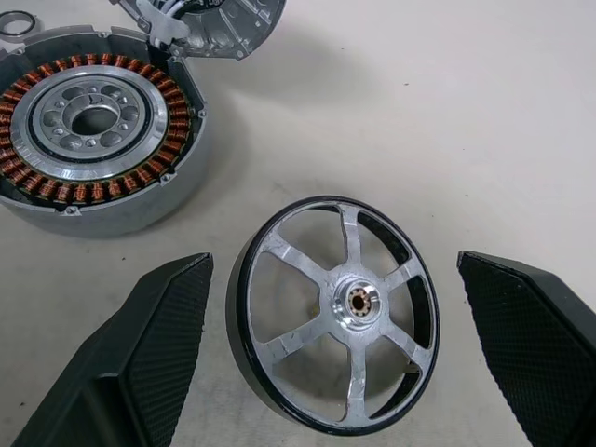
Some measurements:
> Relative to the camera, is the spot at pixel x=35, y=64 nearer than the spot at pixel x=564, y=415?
no
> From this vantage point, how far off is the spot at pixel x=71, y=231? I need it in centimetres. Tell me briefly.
Close to 13.7 cm.
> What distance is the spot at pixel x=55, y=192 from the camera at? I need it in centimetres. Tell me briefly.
It's 13.4 cm away.
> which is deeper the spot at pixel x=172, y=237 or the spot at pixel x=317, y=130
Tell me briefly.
Looks like the spot at pixel x=317, y=130.
